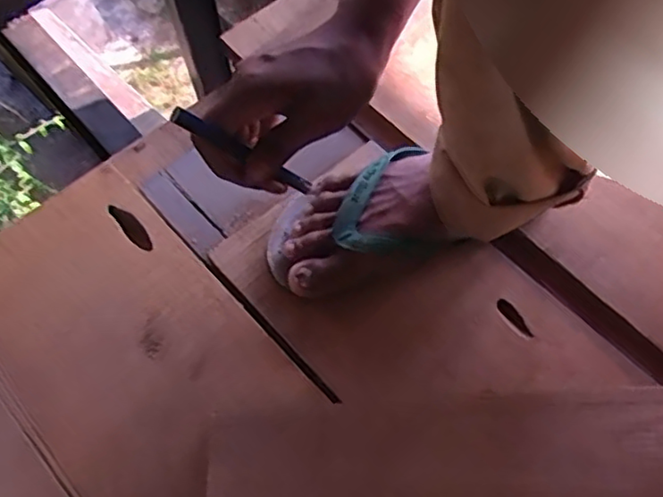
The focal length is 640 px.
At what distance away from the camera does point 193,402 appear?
0.49m

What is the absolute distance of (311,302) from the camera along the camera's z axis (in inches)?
20.70

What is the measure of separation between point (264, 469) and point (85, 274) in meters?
0.23

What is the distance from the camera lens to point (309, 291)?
0.51 meters

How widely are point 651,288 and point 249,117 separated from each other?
35.5cm

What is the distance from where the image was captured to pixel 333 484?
44.4cm

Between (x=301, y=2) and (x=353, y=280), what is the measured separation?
1.211 feet

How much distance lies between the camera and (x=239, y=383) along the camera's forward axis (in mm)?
491

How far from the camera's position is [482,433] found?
46.2cm

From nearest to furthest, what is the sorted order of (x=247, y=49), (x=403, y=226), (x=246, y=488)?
(x=246, y=488), (x=403, y=226), (x=247, y=49)

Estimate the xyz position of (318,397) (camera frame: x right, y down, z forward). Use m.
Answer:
(-0.010, 0.111, 0.478)

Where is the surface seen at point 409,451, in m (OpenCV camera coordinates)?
(0.055, 0.144, 0.455)

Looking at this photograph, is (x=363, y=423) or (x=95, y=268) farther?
(x=95, y=268)

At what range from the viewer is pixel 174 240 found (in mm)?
557

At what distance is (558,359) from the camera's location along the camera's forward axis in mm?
503

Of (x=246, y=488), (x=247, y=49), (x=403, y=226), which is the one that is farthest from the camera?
(x=247, y=49)

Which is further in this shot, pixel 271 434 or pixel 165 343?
pixel 165 343

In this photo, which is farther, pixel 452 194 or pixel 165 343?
pixel 165 343

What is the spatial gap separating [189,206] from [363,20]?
257mm

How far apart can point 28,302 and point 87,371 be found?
0.08m

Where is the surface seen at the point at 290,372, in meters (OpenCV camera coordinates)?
(-0.031, 0.096, 0.496)

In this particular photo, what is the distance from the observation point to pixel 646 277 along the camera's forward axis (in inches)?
20.89

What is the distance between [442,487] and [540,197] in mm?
213
